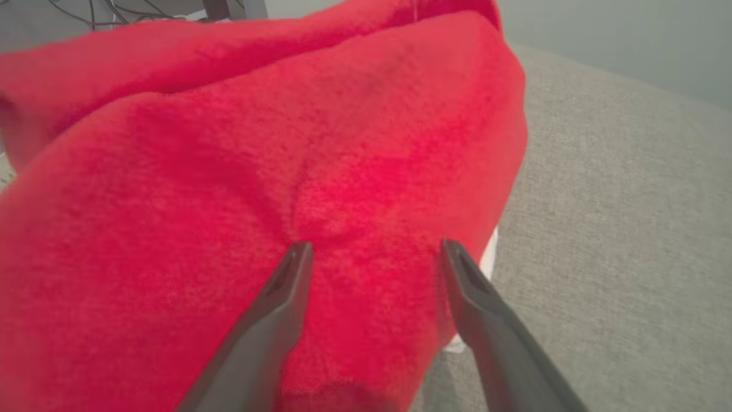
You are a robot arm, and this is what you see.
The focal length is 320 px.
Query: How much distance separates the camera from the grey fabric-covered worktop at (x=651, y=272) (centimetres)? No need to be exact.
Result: Around 14 cm
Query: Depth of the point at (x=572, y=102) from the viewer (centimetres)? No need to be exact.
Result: Around 22 cm
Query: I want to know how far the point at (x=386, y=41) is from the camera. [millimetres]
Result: Around 125 mm
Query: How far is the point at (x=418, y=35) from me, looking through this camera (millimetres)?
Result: Around 129 mm
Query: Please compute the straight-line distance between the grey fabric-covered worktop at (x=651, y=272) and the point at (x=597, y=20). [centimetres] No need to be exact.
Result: Around 47 cm
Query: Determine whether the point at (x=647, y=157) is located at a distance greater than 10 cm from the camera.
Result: Yes
